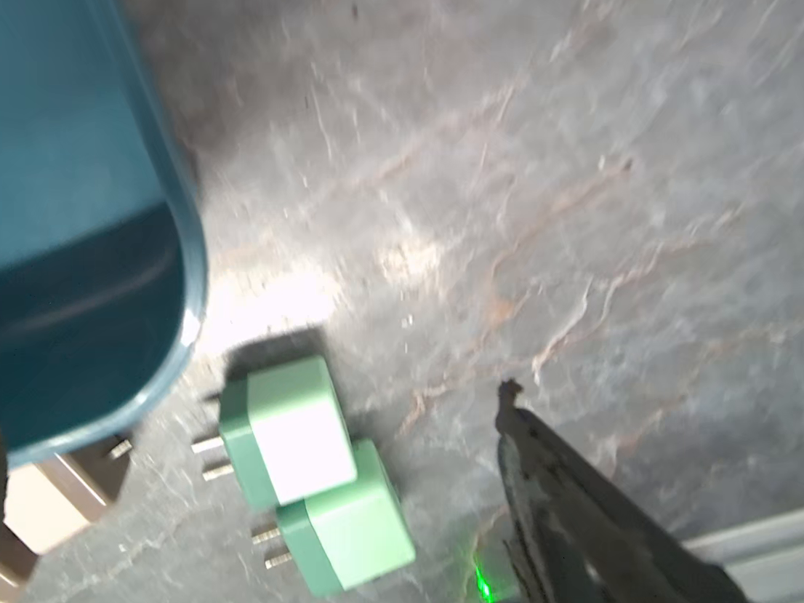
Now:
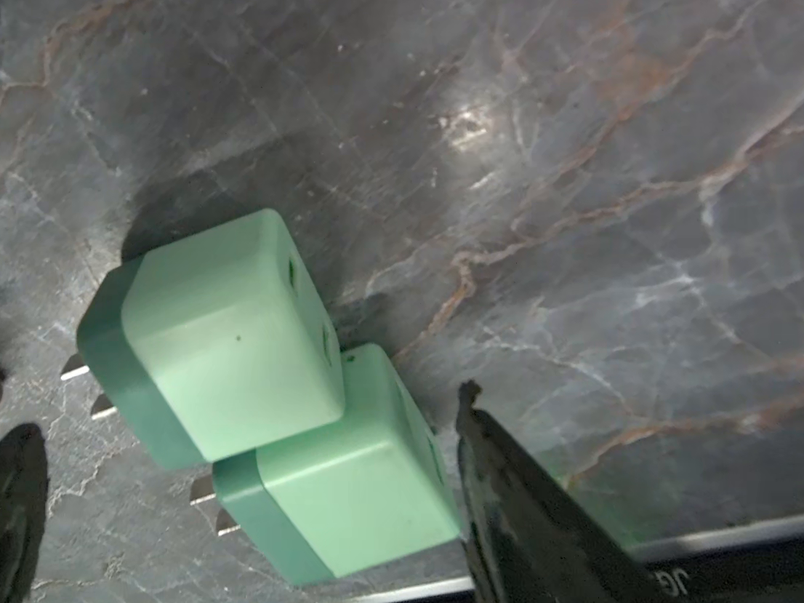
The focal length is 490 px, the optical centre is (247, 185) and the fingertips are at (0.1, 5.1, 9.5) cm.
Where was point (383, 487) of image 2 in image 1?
[376, 524]
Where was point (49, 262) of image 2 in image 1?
[182, 378]
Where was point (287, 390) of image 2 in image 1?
[331, 460]
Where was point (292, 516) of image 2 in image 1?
[323, 542]
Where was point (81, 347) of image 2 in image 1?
[218, 426]
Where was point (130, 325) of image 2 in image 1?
[252, 412]
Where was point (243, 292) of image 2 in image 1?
[314, 397]
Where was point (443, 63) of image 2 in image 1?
[411, 293]
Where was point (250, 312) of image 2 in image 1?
[318, 416]
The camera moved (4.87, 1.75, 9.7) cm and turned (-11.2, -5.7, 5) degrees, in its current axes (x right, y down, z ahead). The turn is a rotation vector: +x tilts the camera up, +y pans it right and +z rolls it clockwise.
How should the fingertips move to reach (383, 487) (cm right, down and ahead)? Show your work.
Same point in image 1: (376, 524)
Lens distortion: small, but non-square pixels can throw off triangulation
Depth ~ 10.4 cm
Right of the camera ~ 2.9 cm
Down from the camera ~ 6.0 cm
Offset = (right, down, depth) - fingertips = (2.9, 6.0, 10.4) - (0.1, 5.1, 9.5) = (2.8, 0.9, 0.9) cm
Between the fingers? maybe
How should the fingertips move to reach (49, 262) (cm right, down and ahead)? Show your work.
Same point in image 1: (182, 378)
Lens distortion: small
Without the rotation = (182, 378) rotated by (11.2, 5.7, -5) degrees = (245, 276)
Parallax in x = 245 - 49 = 196 px
Pixels from centre = 245 - 247 = -2 px
Depth = (focal length * move right - pixels from centre * move ahead) / parallax = (490 * 4.87 - (-2) * 9.7) / 196 = (2386.3 - (-19.4)) / 196 = 2405.7 / 196 = 12.3 cm
Right of the camera = (x - centre x) * depth / focal length = (49 - 247) * 12.3 / 490 = -5.0 cm
Down from the camera = (y - centre y) * depth / focal length = (262 - 185) * 12.3 / 490 = 1.9 cm
Offset = (right, down, depth) - fingertips = (-5.0, 1.9, 12.3) - (0.1, 5.1, 9.5) = (-5.1, -3.2, 2.8) cm
Between the fingers? no
